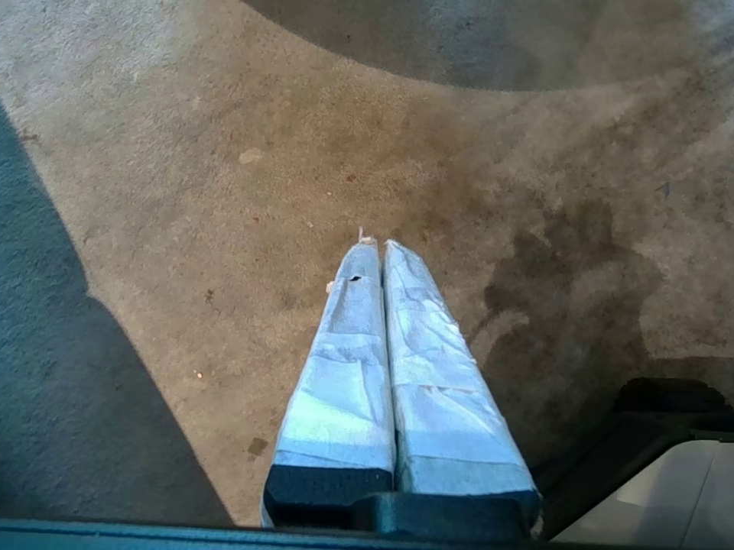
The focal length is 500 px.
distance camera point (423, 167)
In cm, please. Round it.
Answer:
60 centimetres
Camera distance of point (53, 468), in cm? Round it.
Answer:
58 centimetres
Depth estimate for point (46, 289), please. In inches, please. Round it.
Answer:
23 inches
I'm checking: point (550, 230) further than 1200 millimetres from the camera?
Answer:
no
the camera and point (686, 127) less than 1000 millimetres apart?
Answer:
yes
